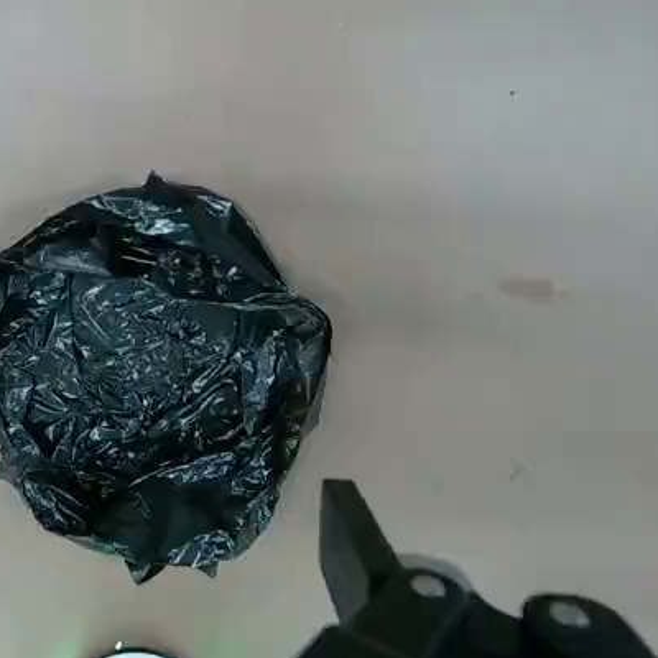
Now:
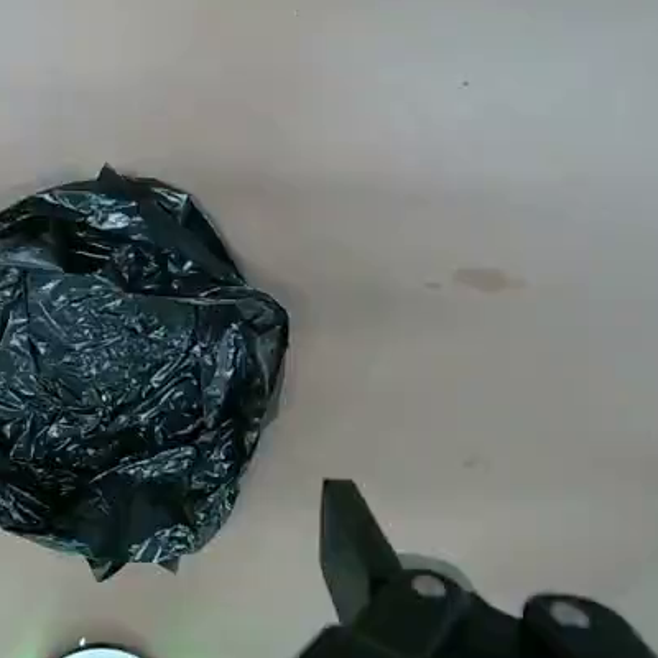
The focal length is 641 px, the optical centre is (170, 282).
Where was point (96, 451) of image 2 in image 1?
[136, 455]
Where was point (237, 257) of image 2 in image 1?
[281, 265]
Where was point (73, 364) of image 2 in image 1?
[115, 368]
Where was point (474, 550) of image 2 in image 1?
[517, 566]
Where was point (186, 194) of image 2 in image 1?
[230, 202]
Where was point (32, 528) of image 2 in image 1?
[73, 530]
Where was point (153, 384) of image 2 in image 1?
[194, 389]
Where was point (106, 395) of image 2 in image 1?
[147, 399]
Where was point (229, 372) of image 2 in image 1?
[270, 379]
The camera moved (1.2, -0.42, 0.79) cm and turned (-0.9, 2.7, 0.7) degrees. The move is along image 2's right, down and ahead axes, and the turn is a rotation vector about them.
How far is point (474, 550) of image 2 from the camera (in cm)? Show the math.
Match in image 1: (517, 566)
Lens distortion: small
Corrected for the turn = (517, 566) rotated by (0.9, -2.7, -0.7) degrees = (480, 544)
Disparity in x = 480 - 474 = 6 px, too small to triangulate
Estimated depth ≈ 72.5 cm
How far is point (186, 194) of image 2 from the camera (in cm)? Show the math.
Match in image 1: (230, 202)
Lens distortion: small
Corrected for the turn = (230, 202) rotated by (0.9, -2.7, -0.7) degrees = (199, 191)
Disparity in x = 199 - 186 = 13 px
Pixels from centre = 199 - 170 = 29 px
Depth = (focal length × move right - pixels from centre × move ahead) / disparity = (641 × 1.2 - 29 × 0.79) / 13 = (769.2 - 22.91) / 13 = 746.29 / 13 = 57.4 cm
